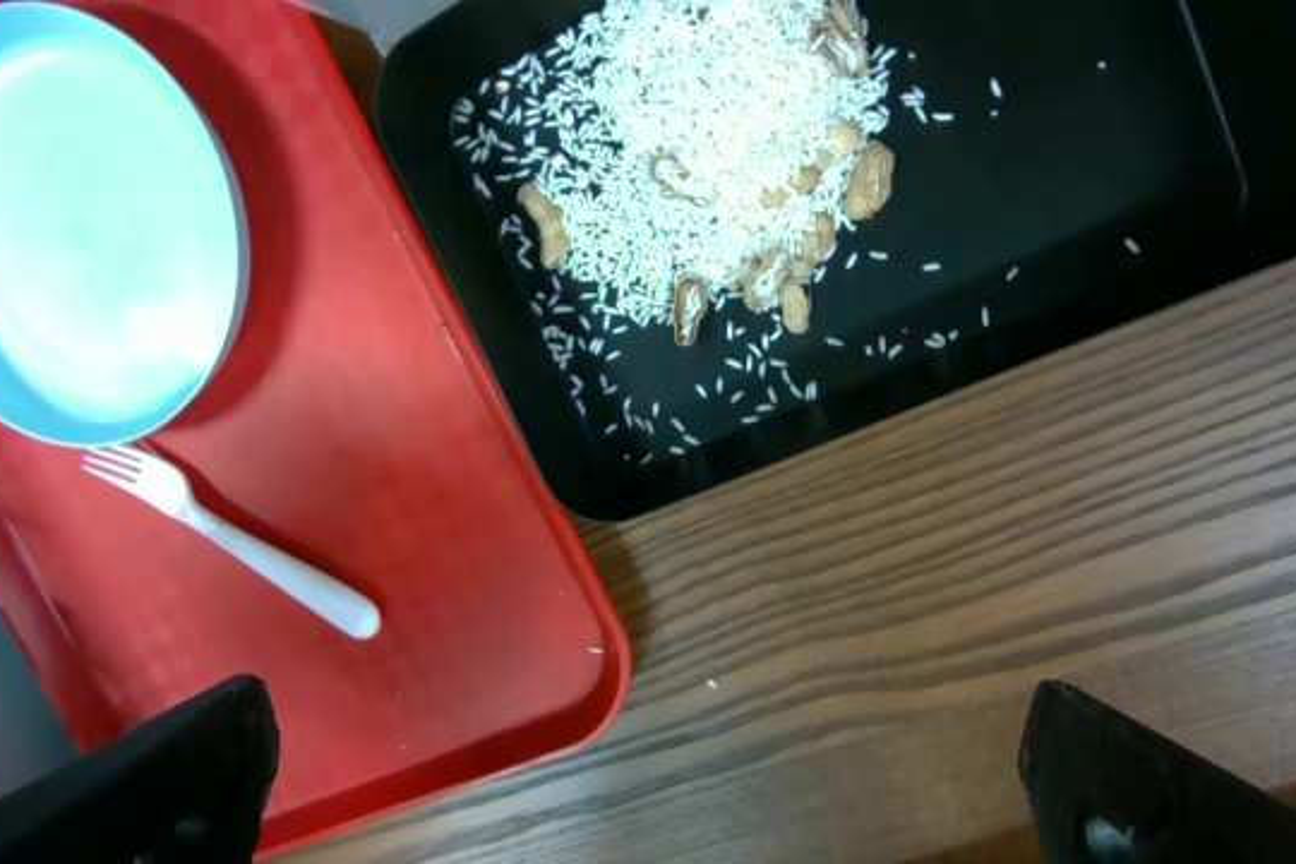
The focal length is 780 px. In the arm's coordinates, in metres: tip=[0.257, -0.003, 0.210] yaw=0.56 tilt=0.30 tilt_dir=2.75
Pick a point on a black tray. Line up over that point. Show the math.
Black tray: at (1170, 140)
Going straight down, the gripper lands at: (748, 418)
Gap right in the picture ≈ 0.139 m
Gap up in the picture ≈ 0.101 m
Picture right, in the arm's axes = (cos(yaw), sin(yaw)) = (cos(0.56), sin(0.56)) = (0.847, 0.531)
Picture up, in the arm's axes = (-sin(yaw), cos(yaw)) = (-0.531, 0.847)
Move = gap right × picture right + gap up × picture up = 0.139 × (0.847, 0.531) + 0.101 × (-0.531, 0.847) = (0.064, 0.159) m
Goal = tip + move = (0.257, -0.003) + (0.064, 0.159) = (0.321, 0.156) m
Length of the move = √(0.064² + 0.159²) = 0.171 m
Lined up before moving (within 0.02 m)? 0.171 ≥ 0.02, so no
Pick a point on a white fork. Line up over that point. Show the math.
White fork: at (123, 466)
Going straight down, the gripper lands at: (748, 418)
Gap right in the picture ≈ -0.293 m
Gap up in the picture ≈ -0.036 m
Picture right, in the arm's axes = (cos(yaw), sin(yaw)) = (cos(0.56), sin(0.56)) = (0.847, 0.531)
Picture up, in the arm's axes = (-sin(yaw), cos(yaw)) = (-0.531, 0.847)
Move = gap right × picture right + gap up × picture up = -0.293 × (0.847, 0.531) + (-0.036) × (-0.531, 0.847) = (-0.229, -0.186) m
Goal = tip + move = (0.257, -0.003) + (-0.229, -0.186) = (0.028, -0.189) m
Length of the move = √((-0.229)² + (-0.186)²) = 0.295 m
Lined up before moving (within 0.02 m)? 0.295 ≥ 0.02, so no
